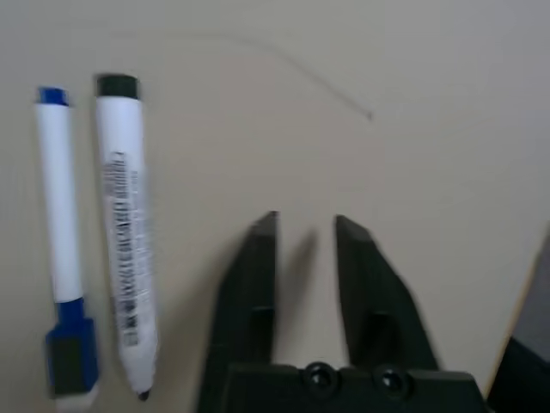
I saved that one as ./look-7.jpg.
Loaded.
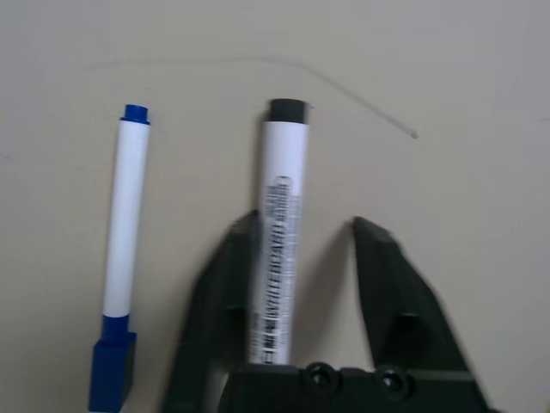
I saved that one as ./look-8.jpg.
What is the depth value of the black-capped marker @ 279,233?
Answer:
The black-capped marker @ 279,233 is at a depth of 0.115 m.
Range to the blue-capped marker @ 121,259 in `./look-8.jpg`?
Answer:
The blue-capped marker @ 121,259 in `./look-8.jpg` is at a depth of 0.121 m.
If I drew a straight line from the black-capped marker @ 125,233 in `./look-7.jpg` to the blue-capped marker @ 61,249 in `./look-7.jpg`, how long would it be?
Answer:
A string stretched from the black-capped marker @ 125,233 in `./look-7.jpg` to the blue-capped marker @ 61,249 in `./look-7.jpg` would measure 0.023 m.
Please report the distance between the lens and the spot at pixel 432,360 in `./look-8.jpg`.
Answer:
The spot at pixel 432,360 in `./look-8.jpg` is at a depth of 0.071 m.
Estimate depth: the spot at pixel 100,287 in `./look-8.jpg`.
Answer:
The z-distance from the camera to the spot at pixel 100,287 in `./look-8.jpg` is 0.123 m.
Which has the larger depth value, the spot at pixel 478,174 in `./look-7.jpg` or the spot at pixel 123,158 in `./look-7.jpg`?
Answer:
Of the spot at pixel 478,174 in `./look-7.jpg` and the spot at pixel 123,158 in `./look-7.jpg`, the one farther from the camera is the spot at pixel 478,174 in `./look-7.jpg`.
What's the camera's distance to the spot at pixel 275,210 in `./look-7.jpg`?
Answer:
The spot at pixel 275,210 in `./look-7.jpg` appears at a camera distance of 0.135 m.
